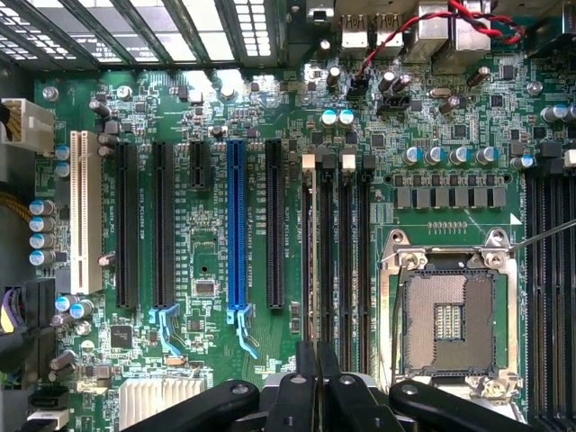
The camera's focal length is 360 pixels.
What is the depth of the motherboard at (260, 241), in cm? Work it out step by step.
Actual size ≈ 27.0 cm
Endpoints: (36, 248), (525, 234)
Size in pixels = √((525 − 36)² + (248 − 234)²) = 489 px
Depth = focal length × actual size / size in pixels = 360 × 27.0 / 489 = 19.9 cm
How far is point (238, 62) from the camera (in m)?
0.193
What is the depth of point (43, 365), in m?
0.187
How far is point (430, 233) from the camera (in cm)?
19.6
